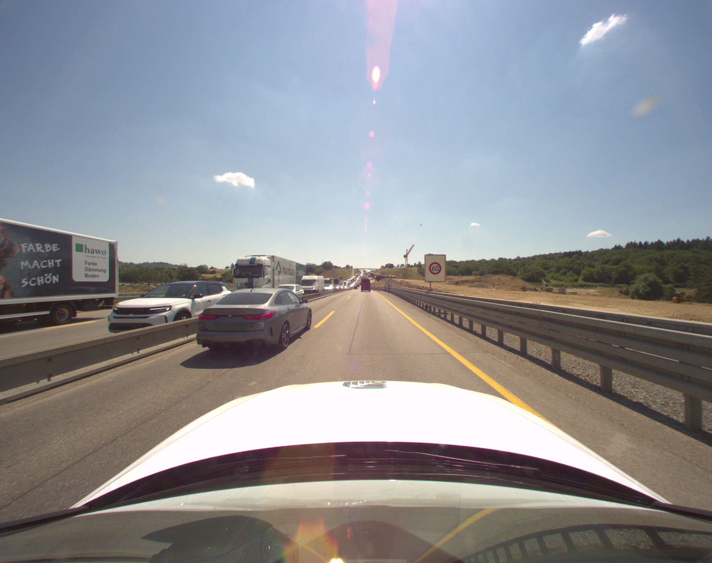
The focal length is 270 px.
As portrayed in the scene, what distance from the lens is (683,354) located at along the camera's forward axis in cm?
275

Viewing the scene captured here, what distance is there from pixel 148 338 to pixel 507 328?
26.2 feet

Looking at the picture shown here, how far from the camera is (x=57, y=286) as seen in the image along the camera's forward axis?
393 inches

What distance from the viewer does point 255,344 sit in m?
4.78

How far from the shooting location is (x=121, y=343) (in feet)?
16.7

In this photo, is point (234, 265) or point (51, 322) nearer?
point (51, 322)

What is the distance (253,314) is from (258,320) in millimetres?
146

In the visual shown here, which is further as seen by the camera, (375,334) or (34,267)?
(34,267)

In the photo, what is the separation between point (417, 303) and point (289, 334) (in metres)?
13.5

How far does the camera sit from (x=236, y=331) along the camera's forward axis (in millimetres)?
4495

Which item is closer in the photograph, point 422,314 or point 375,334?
point 375,334

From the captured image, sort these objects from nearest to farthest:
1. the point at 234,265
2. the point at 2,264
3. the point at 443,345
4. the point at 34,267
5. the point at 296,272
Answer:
the point at 443,345
the point at 2,264
the point at 34,267
the point at 234,265
the point at 296,272

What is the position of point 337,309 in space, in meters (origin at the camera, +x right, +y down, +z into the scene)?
(-1.37, 1.70, 15.33)

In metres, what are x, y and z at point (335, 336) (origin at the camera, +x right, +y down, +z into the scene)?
(-0.74, 1.61, 7.65)

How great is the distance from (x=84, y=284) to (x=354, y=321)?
11390 millimetres

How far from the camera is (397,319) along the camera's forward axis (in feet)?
37.0

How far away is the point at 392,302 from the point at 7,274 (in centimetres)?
1886

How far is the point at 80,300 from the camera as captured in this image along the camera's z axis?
10912 mm

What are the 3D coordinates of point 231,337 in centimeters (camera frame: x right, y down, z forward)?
(-222, 97, 456)

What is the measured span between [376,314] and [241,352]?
354 inches

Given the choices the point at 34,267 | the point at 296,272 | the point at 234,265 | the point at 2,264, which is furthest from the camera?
the point at 296,272

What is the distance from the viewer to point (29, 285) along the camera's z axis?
8.99 metres

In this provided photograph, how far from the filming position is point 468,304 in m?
8.75
